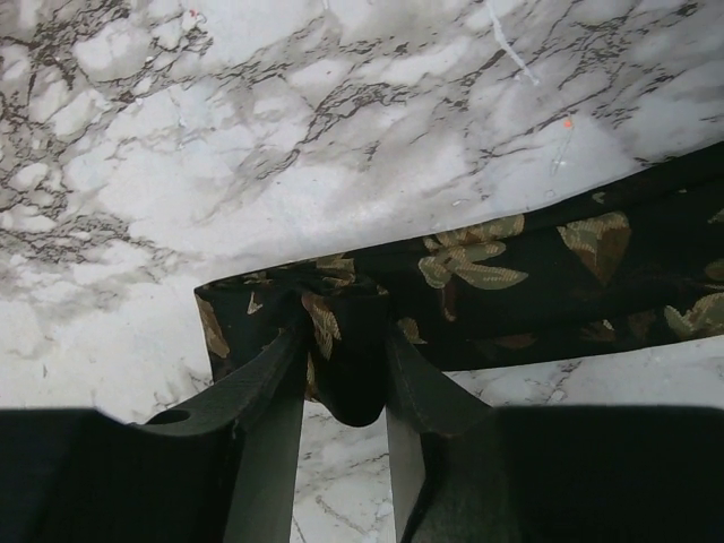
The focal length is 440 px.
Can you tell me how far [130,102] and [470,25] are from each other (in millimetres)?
143

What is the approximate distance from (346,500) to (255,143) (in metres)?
0.156

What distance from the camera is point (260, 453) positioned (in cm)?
7.6

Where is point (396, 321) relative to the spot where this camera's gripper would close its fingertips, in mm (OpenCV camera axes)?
(18, -3, 8)

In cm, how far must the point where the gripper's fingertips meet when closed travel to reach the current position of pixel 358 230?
4.2

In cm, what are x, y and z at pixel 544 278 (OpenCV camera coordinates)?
(5.6, 0.1, 13.9)

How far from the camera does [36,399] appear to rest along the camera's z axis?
0.778ft

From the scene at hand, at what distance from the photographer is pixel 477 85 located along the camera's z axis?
0.492 ft

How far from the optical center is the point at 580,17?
0.138 m

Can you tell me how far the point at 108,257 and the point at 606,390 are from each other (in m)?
0.218

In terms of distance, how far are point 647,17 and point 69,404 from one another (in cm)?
29.8

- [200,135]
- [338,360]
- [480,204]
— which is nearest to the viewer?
[338,360]

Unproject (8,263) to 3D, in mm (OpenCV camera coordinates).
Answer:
(-184, -7, 226)

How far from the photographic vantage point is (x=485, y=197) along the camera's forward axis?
155 millimetres

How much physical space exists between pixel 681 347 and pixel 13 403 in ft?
1.046

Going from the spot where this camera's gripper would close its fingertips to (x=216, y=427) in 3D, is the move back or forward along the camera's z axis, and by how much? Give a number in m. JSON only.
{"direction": "back", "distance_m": 0.085}

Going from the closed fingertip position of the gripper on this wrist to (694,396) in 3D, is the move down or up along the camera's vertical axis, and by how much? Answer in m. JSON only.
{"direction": "down", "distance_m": 0.021}

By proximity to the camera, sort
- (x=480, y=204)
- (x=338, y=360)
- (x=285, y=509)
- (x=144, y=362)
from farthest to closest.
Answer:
(x=144, y=362) > (x=480, y=204) > (x=338, y=360) > (x=285, y=509)

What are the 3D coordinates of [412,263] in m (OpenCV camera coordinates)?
(0.016, -0.005, 0.153)

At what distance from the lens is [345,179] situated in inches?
6.63

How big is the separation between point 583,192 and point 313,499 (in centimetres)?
16.7

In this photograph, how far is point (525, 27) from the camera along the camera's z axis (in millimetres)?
143

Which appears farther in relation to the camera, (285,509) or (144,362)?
(144,362)

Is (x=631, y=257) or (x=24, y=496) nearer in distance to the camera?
(x=24, y=496)

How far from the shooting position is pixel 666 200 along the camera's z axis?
0.430ft

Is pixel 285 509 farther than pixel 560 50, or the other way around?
pixel 560 50

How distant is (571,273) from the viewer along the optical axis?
0.138 meters
